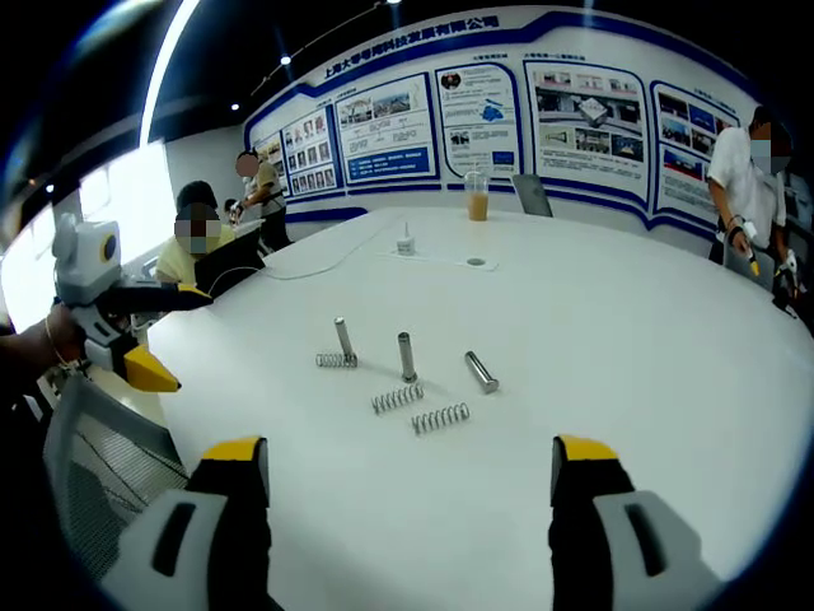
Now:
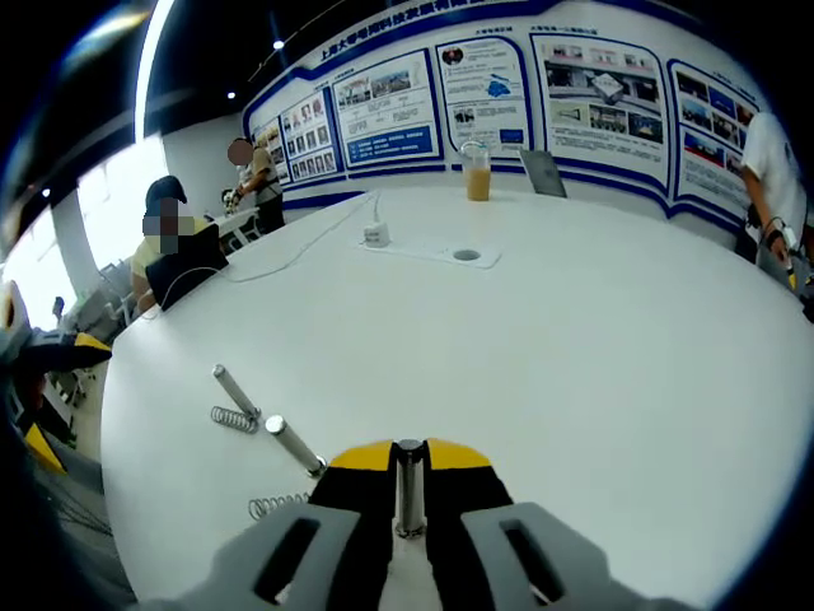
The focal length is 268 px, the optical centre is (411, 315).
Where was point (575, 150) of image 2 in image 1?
[561, 171]
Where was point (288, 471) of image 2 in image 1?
[390, 383]
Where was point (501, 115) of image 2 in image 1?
[494, 138]
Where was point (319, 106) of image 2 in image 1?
[322, 123]
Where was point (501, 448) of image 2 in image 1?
[516, 358]
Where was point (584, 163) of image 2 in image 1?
[569, 182]
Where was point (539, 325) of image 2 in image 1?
[530, 302]
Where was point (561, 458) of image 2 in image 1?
[550, 363]
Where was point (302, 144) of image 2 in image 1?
[303, 159]
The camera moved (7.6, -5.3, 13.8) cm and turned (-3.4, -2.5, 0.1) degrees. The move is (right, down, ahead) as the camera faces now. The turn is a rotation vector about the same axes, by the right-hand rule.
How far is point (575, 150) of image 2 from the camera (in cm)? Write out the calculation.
Match in image 1: (561, 171)
Lens distortion: too large to triangulate
Depth ≈ 133.6 cm
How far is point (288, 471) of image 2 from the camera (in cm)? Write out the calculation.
Match in image 1: (390, 383)
Lens distortion: too large to triangulate
Depth ≈ 15.0 cm
